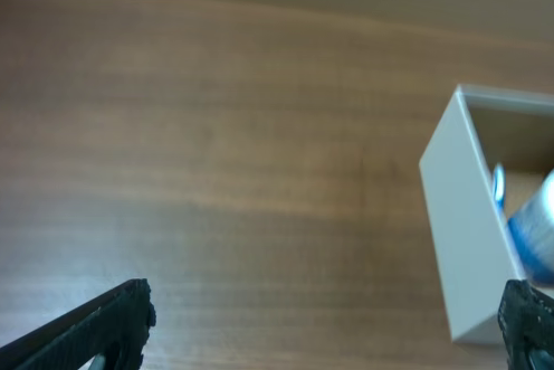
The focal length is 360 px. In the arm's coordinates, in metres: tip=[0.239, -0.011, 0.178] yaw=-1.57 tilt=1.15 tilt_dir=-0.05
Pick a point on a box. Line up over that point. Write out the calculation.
Box: at (517, 129)
Spot straight below the gripper: below the picture
Offset right in the picture ≈ 0.200 m
Offset up in the picture ≈ 0.222 m
Picture right, in the arm's axes = (cos(yaw), sin(yaw)) = (cos(-1.57), sin(-1.57)) = (0.001, -1.000)
Picture up, in the arm's axes = (-sin(yaw), cos(yaw)) = (1.000, 0.001)
Move = offset right × picture right + offset up × picture up = 0.200 × (0.001, -1.000) + 0.222 × (1.000, 0.001) = (0.222, -0.200) m
Goal = tip + move = (0.239, -0.011) + (0.222, -0.200) = (0.461, -0.211) m
Length of the move = √(0.222² + (-0.200)²) = 0.299 m
Lined up before moving (within 0.02 m)? 0.299 ≥ 0.02, so no
